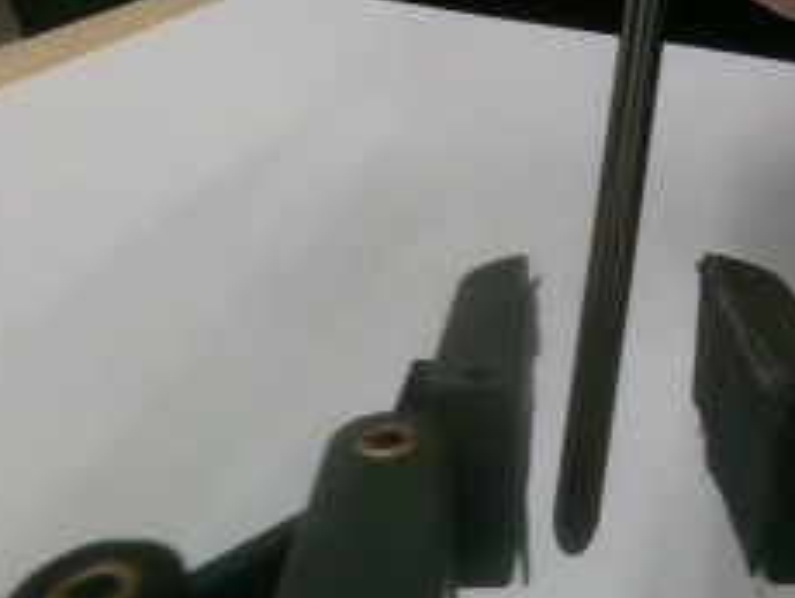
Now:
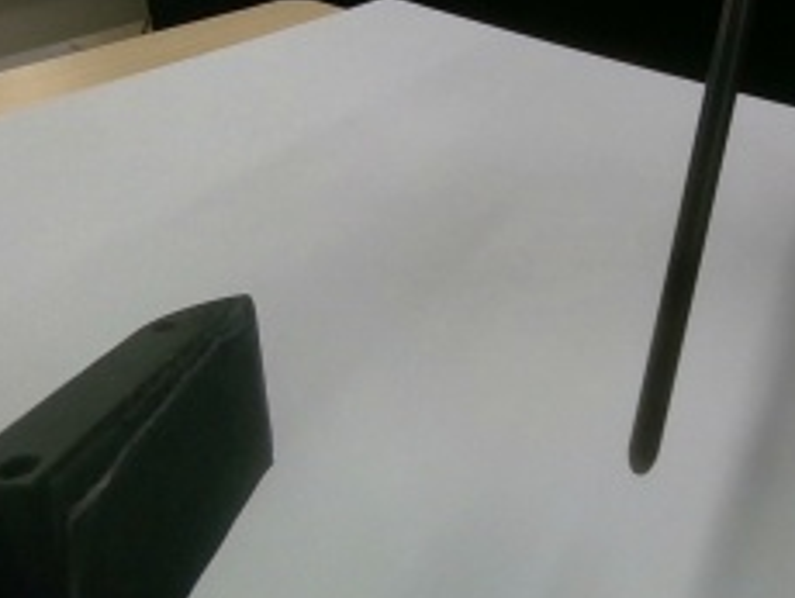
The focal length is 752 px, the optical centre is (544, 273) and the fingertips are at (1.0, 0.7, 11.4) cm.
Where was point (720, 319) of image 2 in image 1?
[666, 287]
